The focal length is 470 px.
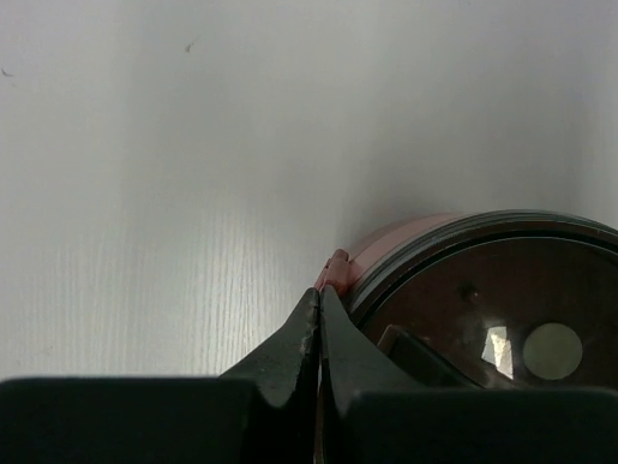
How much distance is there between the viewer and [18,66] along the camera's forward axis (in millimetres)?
332

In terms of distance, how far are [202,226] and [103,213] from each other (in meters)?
0.07

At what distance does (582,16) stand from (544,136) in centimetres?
8.5

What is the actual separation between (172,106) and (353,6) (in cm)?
14.2

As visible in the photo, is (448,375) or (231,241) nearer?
(448,375)

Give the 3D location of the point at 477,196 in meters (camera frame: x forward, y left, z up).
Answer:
(0.320, -0.116, 0.024)

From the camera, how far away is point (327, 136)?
323mm

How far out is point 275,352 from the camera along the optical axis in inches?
3.61

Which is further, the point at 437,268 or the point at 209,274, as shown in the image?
the point at 209,274

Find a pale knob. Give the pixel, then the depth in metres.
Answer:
(553, 351), 0.167 metres

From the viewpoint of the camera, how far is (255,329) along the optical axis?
32.9 cm

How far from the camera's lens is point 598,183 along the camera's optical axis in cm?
31.5

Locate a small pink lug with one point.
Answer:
(336,271)

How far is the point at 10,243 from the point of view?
0.34m

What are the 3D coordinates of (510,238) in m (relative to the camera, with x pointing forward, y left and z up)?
(0.154, -0.067, -0.002)

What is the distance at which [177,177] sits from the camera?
329mm

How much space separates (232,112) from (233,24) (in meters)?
0.06

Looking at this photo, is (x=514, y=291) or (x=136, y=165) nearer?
(x=514, y=291)

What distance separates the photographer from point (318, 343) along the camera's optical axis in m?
0.10
